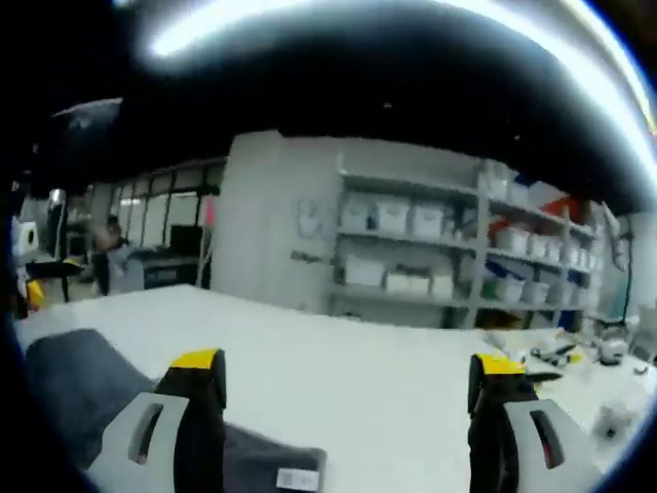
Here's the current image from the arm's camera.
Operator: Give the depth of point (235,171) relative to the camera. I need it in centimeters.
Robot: 261.1 cm, roughly.
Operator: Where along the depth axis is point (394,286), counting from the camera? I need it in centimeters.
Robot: Point (394,286) sits about 221.5 cm away.
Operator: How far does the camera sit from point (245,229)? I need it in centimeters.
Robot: Somewhere near 265.7 cm.
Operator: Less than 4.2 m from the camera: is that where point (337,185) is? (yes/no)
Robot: yes
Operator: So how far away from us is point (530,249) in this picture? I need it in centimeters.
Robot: Maybe 186.5 cm.
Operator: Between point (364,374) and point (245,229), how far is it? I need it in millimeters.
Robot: It's about 2619 mm.
